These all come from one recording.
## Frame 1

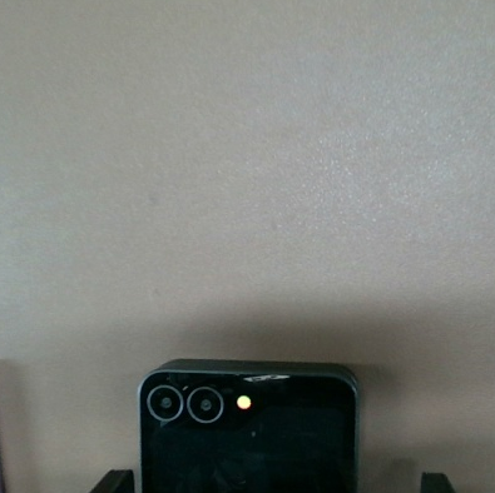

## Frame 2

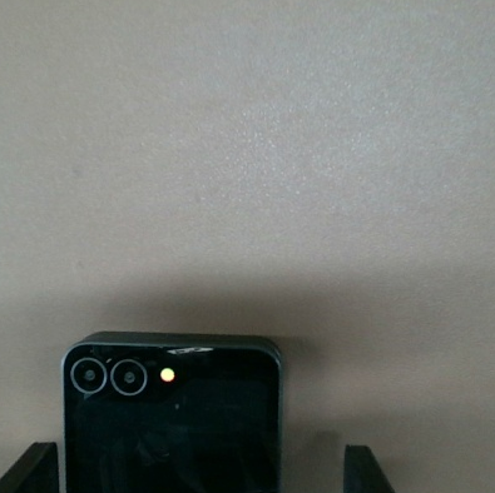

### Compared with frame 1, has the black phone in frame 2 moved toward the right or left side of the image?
left

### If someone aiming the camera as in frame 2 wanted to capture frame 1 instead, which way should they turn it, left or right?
left

